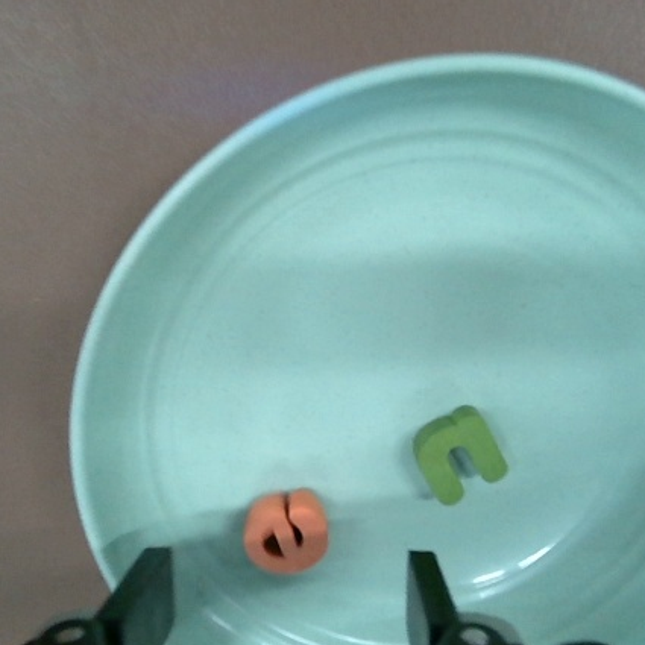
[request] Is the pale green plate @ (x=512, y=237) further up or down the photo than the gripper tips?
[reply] up
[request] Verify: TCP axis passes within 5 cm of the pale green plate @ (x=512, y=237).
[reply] no
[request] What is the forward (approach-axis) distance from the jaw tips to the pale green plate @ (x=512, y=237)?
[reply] about 0.6 cm
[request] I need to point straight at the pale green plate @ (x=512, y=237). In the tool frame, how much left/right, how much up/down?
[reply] right by 6.0 cm, up by 9.4 cm
